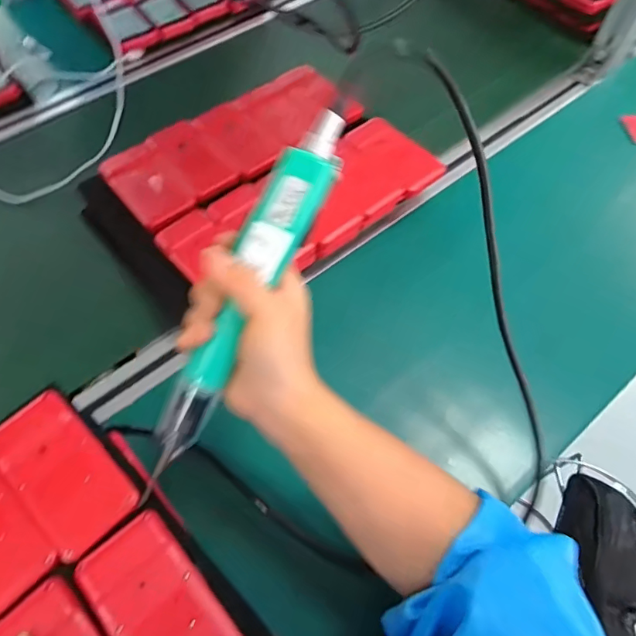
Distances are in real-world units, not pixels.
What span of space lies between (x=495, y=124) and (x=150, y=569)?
68.1cm

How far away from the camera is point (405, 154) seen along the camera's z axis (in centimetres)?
56.6

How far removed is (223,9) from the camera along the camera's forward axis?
30.91 inches

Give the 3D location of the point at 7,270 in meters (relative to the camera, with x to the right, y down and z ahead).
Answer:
(-0.377, -0.058, 0.584)

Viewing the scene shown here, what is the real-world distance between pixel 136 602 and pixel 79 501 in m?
0.08

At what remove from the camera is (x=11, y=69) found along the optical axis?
0.69 meters

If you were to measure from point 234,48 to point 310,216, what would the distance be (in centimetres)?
61.0

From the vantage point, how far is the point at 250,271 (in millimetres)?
291

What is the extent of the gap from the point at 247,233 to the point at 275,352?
75mm

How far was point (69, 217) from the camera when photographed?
0.59 m

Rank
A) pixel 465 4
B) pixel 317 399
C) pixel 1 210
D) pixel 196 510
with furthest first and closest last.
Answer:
pixel 465 4
pixel 1 210
pixel 196 510
pixel 317 399

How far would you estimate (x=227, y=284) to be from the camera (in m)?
0.29

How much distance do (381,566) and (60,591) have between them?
0.21 m

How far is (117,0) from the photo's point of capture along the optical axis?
785 millimetres

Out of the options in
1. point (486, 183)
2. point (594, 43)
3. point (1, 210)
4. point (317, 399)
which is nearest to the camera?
point (317, 399)

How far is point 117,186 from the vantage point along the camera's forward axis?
1.783ft

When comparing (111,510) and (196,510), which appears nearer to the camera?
(111,510)

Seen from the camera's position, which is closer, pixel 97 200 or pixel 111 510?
pixel 111 510

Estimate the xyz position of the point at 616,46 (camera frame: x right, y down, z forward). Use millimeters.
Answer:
(430, -391, 694)

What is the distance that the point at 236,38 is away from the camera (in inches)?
30.68

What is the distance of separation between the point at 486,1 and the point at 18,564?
111.7 cm

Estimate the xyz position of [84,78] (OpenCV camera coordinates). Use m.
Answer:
(-0.352, -0.362, 0.727)

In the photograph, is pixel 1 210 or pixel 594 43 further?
pixel 594 43
